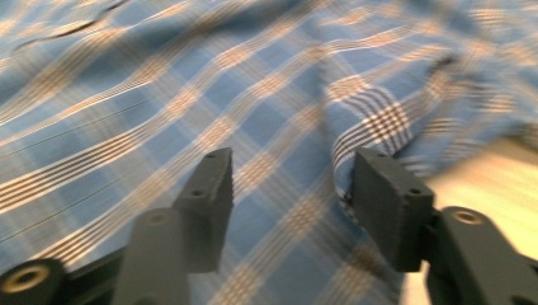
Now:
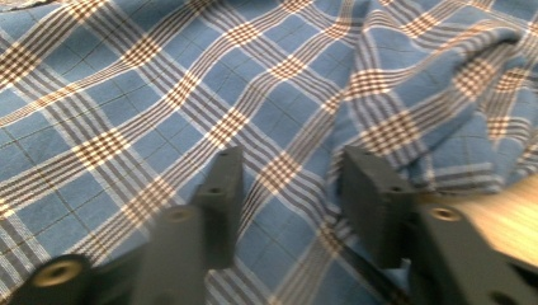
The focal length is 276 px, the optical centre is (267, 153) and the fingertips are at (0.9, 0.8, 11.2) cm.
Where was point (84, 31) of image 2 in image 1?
[99, 57]
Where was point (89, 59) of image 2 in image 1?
[103, 78]
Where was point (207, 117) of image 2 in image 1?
[203, 123]
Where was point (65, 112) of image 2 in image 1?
[81, 121]
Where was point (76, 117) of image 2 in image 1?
[90, 125]
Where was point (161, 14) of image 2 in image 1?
[160, 43]
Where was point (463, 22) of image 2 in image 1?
[416, 43]
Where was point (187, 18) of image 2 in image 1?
[182, 45]
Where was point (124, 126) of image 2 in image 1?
[131, 132]
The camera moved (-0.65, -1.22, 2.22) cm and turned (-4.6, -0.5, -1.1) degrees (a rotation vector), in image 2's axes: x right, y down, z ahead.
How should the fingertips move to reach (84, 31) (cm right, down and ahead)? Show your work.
Same point in image 1: (99, 57)
Lens distortion: small
Corrected for the turn = (99, 57) rotated by (4.6, 0.5, 1.1) degrees = (99, 29)
Parallax in x = 99 - 84 = 15 px
Pixels from centre = 99 - 267 = -168 px
Depth = (focal length × move right - pixels from centre × move ahead) / parallax = (276 × (-0.65) - (-168) × 2.22) / 15 = (-179.4 - (-372.96)) / 15 = 193.56 / 15 = 12.9 cm
Right of the camera ≈ -8.7 cm
Down from the camera ≈ -5.8 cm
Offset = (right, down, depth) - fingertips = (-8.7, -5.8, 12.9) - (0.9, 0.8, 11.2) = (-9.6, -6.6, 1.7) cm
Between the fingers? no
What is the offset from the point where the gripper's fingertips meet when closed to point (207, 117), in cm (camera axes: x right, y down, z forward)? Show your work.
Same point in image 1: (203, 123)
Lens distortion: small
Corrected for the turn = (203, 123) rotated by (4.6, 0.5, 1.1) degrees = (206, 99)
Parallax in y = 99 - 117 = -18 px
Pixels from centre = 99 - 153 = -54 px
Depth = (focal length × move down - pixels from centre × move ahead) / parallax = (276 × (-1.22) - (-54) × 2.22) / (-18) = (-336.72 - (-119.88)) / (-18) = -216.84 / (-18) = 12.0 cm
Right of the camera = (x - centre x) × depth / focal length = (207 - 267) × 12.0 / 276 = -2.6 cm
Down from the camera = (y - centre y) × depth / focal length = (117 - 153) × 12.0 / 276 = -1.6 cm
Offset = (right, down, depth) - fingertips = (-2.6, -1.6, 12.0) - (0.9, 0.8, 11.2) = (-3.5, -2.4, 0.8) cm
Between the fingers? no
